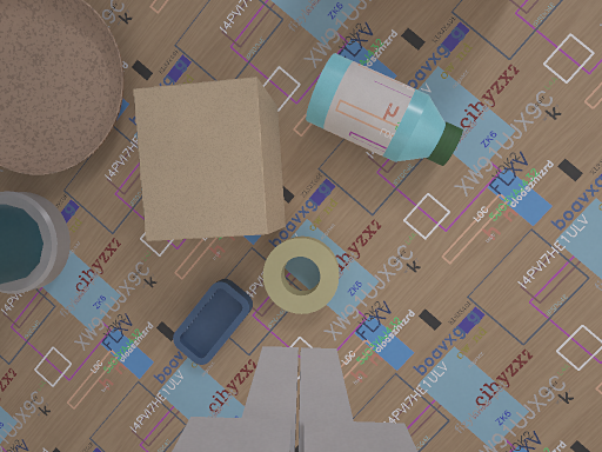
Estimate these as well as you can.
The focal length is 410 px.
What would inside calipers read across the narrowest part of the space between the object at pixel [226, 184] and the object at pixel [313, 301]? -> ~0.4 inches
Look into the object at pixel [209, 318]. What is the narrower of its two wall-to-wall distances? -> ~1.1 inches
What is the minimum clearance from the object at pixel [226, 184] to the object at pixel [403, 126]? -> ~1.0 inches
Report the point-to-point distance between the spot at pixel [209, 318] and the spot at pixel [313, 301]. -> ~3.7 inches
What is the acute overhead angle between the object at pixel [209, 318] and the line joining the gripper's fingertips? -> ~53 deg
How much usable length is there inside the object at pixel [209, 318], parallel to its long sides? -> ~2.4 inches
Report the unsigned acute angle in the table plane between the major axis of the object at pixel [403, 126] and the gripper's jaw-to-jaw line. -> ~24 deg
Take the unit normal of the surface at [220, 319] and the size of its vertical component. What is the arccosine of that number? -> ~0 deg
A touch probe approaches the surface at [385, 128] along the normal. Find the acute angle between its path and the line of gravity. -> ~28 deg
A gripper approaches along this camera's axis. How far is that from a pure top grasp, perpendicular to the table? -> ~7 deg
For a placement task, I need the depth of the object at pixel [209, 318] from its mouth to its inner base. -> ~0.3 inches
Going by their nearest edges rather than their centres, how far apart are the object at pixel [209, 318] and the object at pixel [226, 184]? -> ~1.7 inches
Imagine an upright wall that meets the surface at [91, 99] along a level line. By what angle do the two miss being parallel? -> ~90 deg
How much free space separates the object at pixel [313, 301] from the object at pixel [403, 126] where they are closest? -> ~3.2 inches
